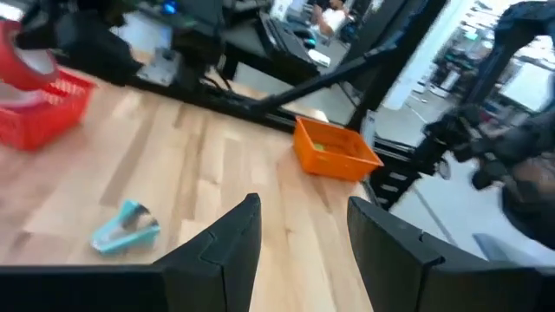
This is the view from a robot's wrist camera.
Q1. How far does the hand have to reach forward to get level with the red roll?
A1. About 0.200 m.

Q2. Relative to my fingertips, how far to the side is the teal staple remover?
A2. For the teal staple remover: 0.155 m to the left.

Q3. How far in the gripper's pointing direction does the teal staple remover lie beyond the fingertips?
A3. About 0.132 m, forward only.

